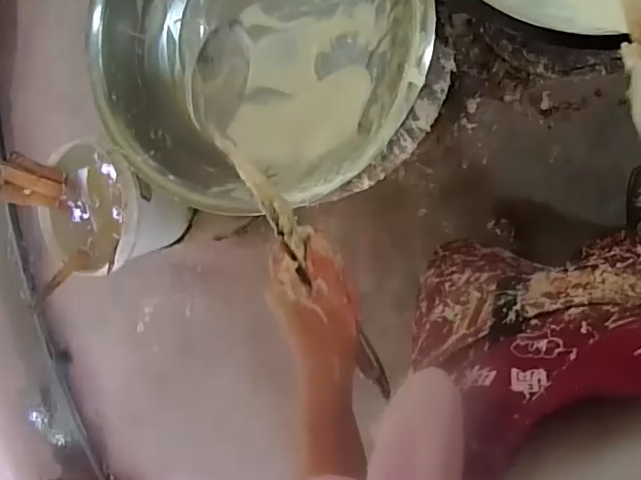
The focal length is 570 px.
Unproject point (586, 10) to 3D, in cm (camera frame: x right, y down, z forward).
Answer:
(25.7, -23.9, 49.3)

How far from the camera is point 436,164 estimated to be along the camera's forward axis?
4.364 ft

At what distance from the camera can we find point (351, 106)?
854 mm

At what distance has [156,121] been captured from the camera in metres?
0.852

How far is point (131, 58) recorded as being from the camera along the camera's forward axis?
842 mm

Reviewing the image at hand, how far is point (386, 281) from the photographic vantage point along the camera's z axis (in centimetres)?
143.2

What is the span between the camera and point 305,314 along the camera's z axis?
0.421 m

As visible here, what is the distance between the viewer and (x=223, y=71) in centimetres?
45.4

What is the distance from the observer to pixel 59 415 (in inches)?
79.22

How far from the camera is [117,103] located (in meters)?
0.796

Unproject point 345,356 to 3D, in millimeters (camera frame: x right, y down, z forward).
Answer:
(18, 90, 434)

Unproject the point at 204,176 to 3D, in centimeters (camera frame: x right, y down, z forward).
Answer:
(-17.4, -9.1, 82.2)
